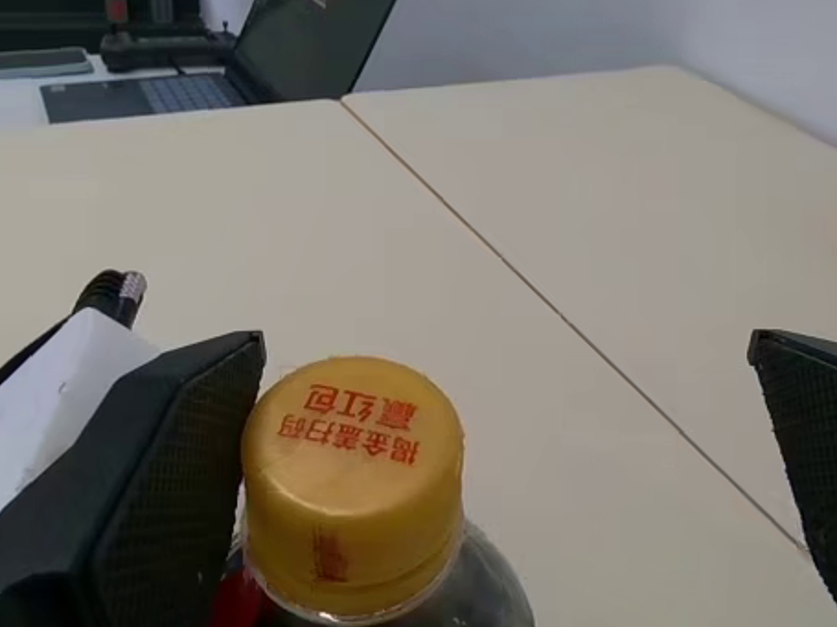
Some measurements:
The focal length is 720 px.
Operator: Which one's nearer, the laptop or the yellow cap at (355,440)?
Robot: the yellow cap
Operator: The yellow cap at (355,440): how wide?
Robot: 1.0 in
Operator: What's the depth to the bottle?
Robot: 3.6 in
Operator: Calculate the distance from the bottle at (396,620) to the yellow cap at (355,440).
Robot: 1.0 in
